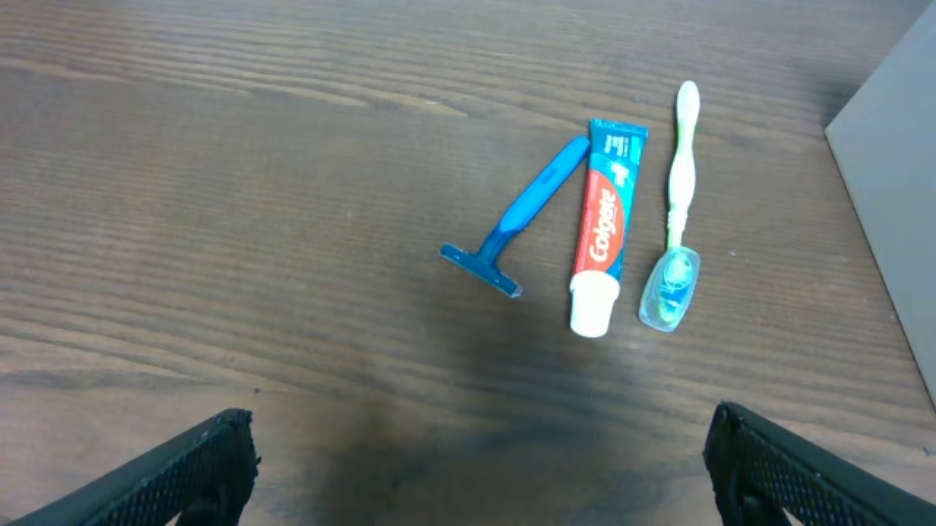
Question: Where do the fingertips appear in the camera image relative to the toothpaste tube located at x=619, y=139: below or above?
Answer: below

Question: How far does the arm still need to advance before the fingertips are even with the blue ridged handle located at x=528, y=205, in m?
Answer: 0.154 m

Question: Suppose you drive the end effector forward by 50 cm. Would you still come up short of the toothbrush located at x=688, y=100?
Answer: no

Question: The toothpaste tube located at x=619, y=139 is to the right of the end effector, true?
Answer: yes

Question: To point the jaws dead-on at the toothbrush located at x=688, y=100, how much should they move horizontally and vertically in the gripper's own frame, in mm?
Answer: right 137 mm / up 34 mm

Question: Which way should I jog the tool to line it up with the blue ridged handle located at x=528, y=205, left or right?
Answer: right

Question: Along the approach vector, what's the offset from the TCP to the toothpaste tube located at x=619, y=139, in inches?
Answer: 8.0 in

